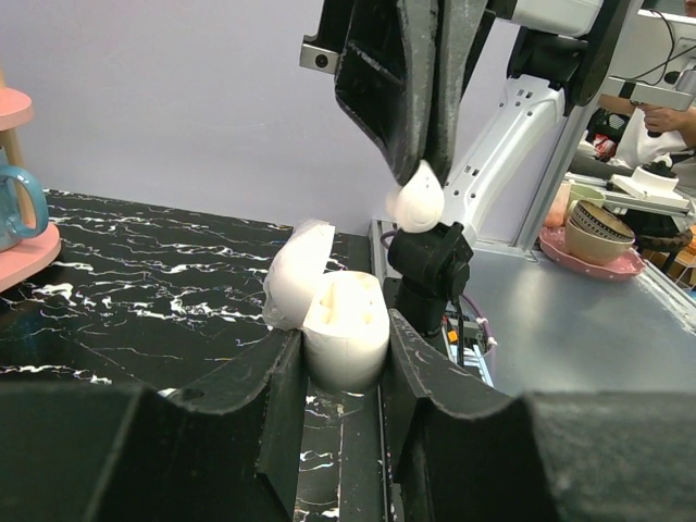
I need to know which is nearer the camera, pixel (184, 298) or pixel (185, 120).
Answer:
Pixel (184, 298)
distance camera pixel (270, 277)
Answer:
11.4 cm
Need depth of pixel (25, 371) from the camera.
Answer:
39.5 cm
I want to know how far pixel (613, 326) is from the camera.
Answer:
63.7 cm
